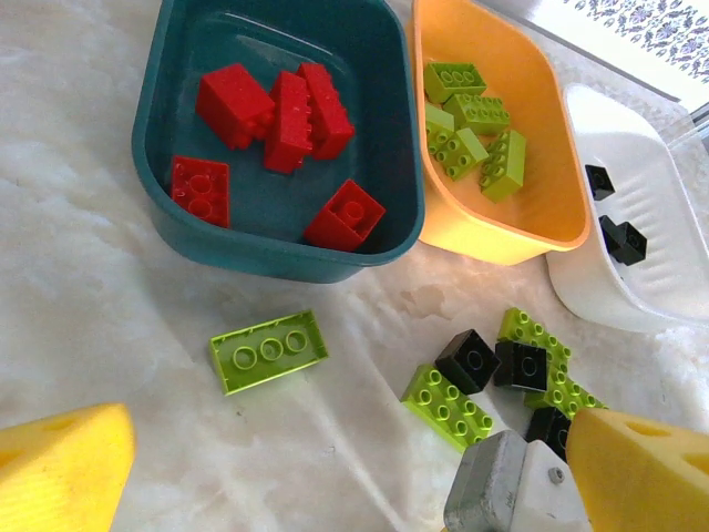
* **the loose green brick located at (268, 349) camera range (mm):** 250
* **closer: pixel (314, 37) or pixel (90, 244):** pixel (90, 244)
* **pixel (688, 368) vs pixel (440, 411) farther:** pixel (688, 368)
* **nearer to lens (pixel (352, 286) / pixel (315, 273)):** pixel (315, 273)
